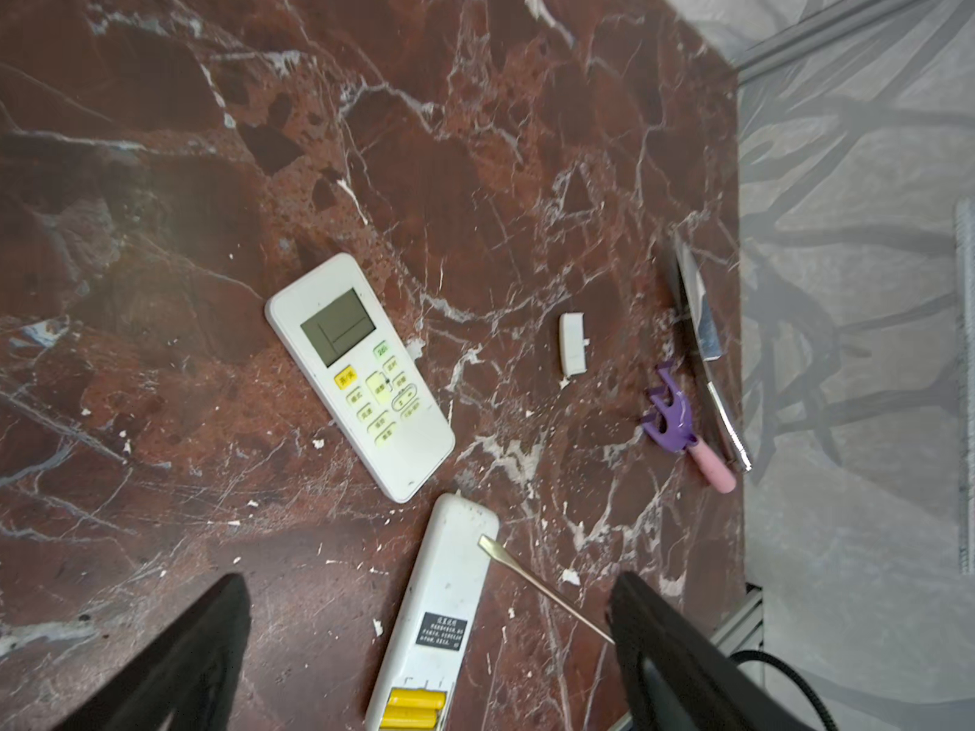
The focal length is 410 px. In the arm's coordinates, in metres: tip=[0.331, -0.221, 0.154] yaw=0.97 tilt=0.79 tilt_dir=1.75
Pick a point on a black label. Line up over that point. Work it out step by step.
Black label: pixel (442, 630)
Going straight down, the gripper lands at: (262, 484)
Error right in the picture ≈ 0.105 m
Error up in the picture ≈ -0.094 m
Picture right, in the arm's axes = (cos(yaw), sin(yaw)) = (cos(0.97), sin(0.97)) = (0.565, 0.825)
Picture up, in the arm's axes = (-sin(yaw), cos(yaw)) = (-0.825, 0.565)
Move = error right × picture right + error up × picture up = 0.105 × (0.565, 0.825) + (-0.094) × (-0.825, 0.565) = (0.137, 0.034) m
Target = tip + move = (0.331, -0.221) + (0.137, 0.034) = (0.468, -0.187) m
Distance to move = √(0.137² + 0.034²) = 0.141 m
Already lined up (within 0.02 m)? 0.141 ≥ 0.02, so no
